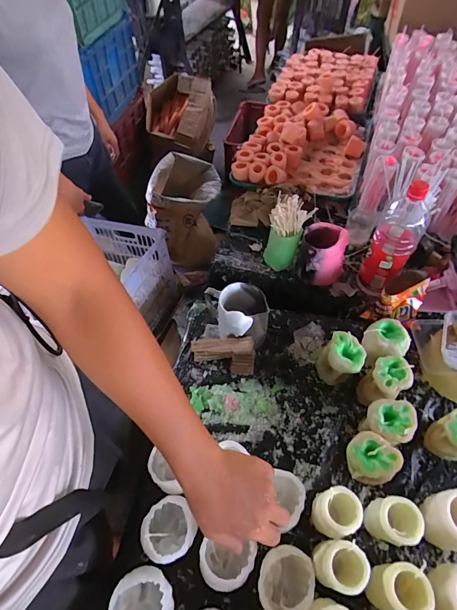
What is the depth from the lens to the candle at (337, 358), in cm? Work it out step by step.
Opposite edges: (355, 337), (326, 383)
True size across the line of sight ≈ 9.7 cm
Size in pixels = √((355 − 326)² + (383 − 337)²) = 54 px
Focal length ≈ 360 px
Depth = focal length × true size ÷ size in pixels = 360 × 9.7 ÷ 54 = 64.7 cm
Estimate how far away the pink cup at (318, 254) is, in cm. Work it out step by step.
Opposite edges: (328, 222), (314, 285)
True size across the line of sight ≈ 13.7 cm
Size in pixels = √((328 − 314)² + (285 − 222)²) = 65 px
Depth = focal length × true size ÷ size in pixels = 360 × 13.7 ÷ 65 = 75.9 cm
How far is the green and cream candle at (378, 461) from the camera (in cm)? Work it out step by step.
Opposite edges: (346, 459), (403, 459)
True size across the line of sight ≈ 8.6 cm
Size in pixels = 403 − 346 = 57 px
Depth = focal length × true size ÷ size in pixels = 360 × 8.6 ÷ 57 = 54.3 cm
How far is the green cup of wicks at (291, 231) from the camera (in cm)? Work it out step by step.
Opposite edges: (299, 196), (267, 265)
True size across the line of sight ≈ 16.2 cm
Size in pixels = √((299 − 267)² + (265 − 196)²) = 76 px
Depth = focal length × true size ÷ size in pixels = 360 × 16.2 ÷ 76 = 76.7 cm
